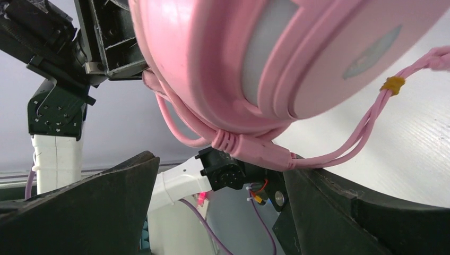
The distance separating the padded pink headphones at (232, 53) from the fingertips is 4in.
